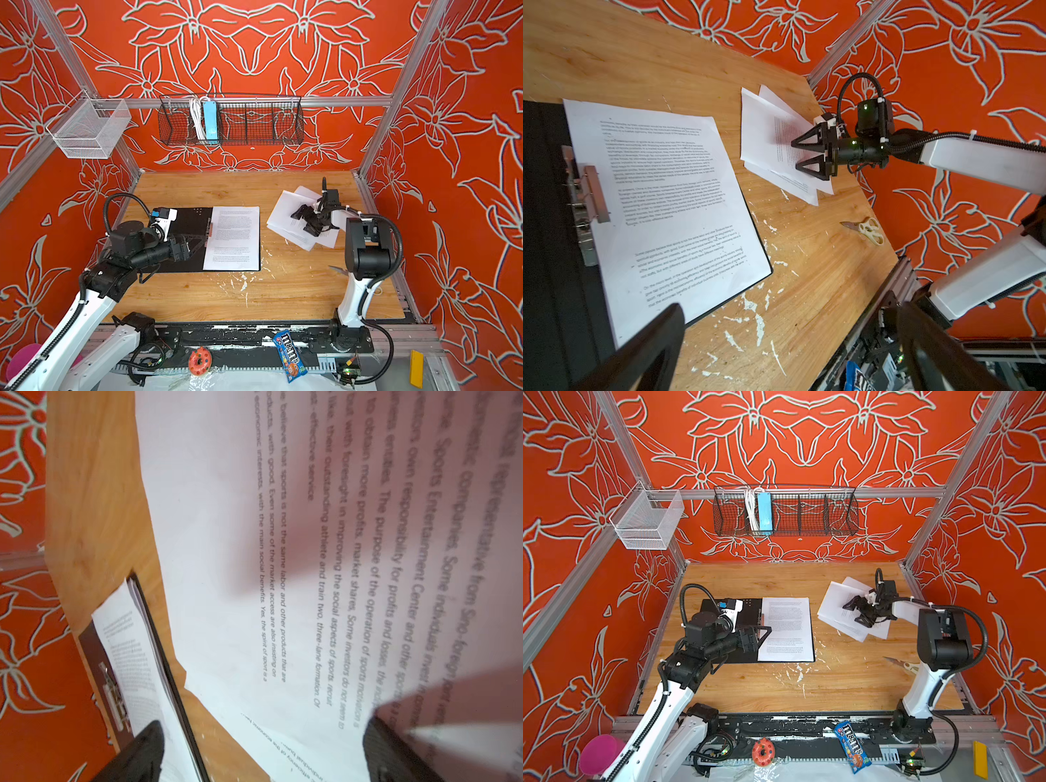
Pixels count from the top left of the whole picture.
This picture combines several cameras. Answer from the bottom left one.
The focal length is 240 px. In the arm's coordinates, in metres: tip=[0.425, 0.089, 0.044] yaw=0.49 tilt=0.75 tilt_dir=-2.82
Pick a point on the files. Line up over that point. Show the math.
Files: pixel (338, 537)
Where the gripper would land: (305, 689)
Gap right in the picture ≈ 0.009 m
Gap up in the picture ≈ 0.069 m
Picture right, in the arm's axes = (cos(yaw), sin(yaw)) = (cos(0.49), sin(0.49)) = (0.882, 0.471)
Picture up, in the arm's axes = (-sin(yaw), cos(yaw)) = (-0.471, 0.882)
Move = gap right × picture right + gap up × picture up = 0.009 × (0.882, 0.471) + 0.069 × (-0.471, 0.882) = (-0.025, 0.065) m
Goal = tip + move = (0.425, 0.089) + (-0.025, 0.065) = (0.400, 0.154) m
Distance to move = √((-0.025)² + 0.065²) = 0.070 m
Lined up to begin with (within 0.02 m)? 0.070 ≥ 0.02, so no
